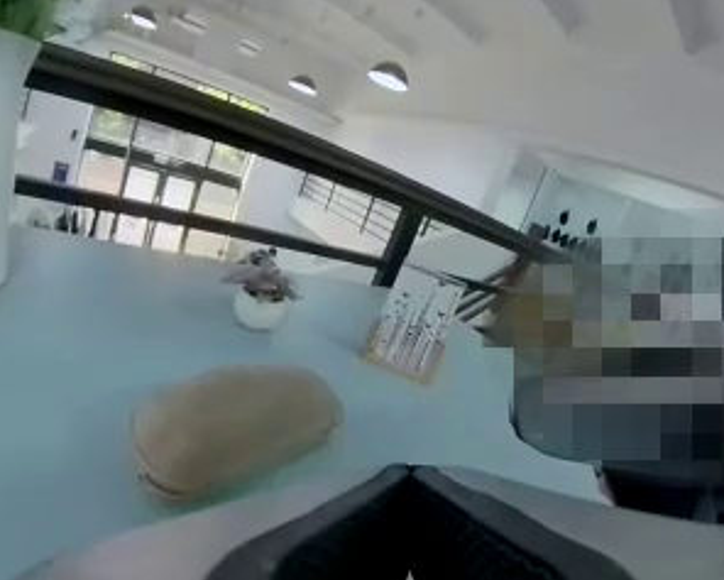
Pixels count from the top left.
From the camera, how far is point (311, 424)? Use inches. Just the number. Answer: 11.0
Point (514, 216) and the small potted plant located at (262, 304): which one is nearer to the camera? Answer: small potted plant located at (262, 304)
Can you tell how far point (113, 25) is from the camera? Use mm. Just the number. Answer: 4396
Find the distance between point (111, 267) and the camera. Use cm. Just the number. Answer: 44.8
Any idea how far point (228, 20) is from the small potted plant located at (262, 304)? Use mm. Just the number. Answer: 6372
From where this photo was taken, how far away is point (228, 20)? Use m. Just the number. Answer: 4.845
